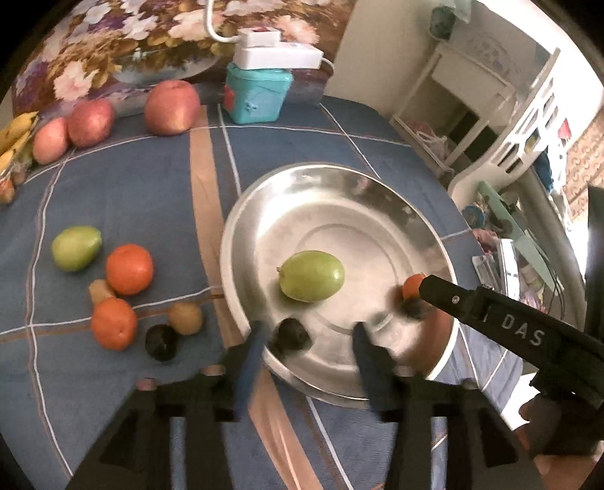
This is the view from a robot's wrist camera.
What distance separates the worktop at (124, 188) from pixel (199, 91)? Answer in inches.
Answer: around 8.4 inches
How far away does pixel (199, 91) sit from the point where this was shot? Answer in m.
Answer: around 0.260 meters
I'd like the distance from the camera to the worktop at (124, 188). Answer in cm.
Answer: around 17.4 centimeters
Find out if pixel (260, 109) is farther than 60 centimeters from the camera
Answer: nope
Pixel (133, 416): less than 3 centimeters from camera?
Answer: nope
